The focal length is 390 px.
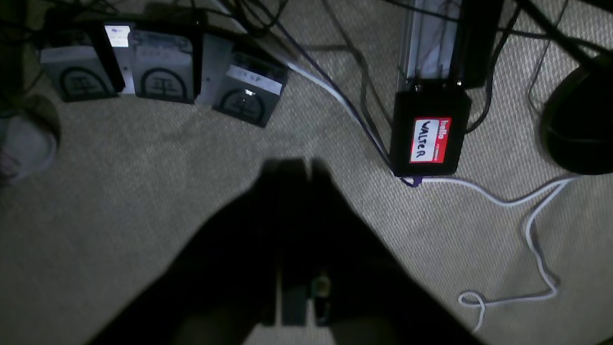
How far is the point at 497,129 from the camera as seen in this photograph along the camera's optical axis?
26.83 inches

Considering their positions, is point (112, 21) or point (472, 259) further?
point (472, 259)

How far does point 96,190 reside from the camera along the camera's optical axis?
2.375ft

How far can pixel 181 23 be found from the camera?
54.8 centimetres

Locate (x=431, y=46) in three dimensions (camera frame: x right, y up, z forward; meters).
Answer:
(0.169, 0.171, 0.546)

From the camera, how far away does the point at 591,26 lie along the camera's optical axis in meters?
0.59

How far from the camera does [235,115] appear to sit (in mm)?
620

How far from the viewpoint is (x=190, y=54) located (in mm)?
535

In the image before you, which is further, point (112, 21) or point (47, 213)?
point (47, 213)

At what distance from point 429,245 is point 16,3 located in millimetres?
814

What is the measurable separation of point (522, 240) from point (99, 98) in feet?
2.72

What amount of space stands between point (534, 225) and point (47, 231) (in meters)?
0.99

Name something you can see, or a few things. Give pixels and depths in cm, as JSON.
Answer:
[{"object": "red label", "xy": [428, 134], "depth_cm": 60.4}]

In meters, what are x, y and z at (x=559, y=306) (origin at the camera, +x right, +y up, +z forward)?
(0.591, -0.314, 0.922)

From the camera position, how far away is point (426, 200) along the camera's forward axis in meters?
0.75

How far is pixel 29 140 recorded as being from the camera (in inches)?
24.34

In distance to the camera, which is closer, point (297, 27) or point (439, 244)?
point (297, 27)

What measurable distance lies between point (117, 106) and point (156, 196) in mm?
189
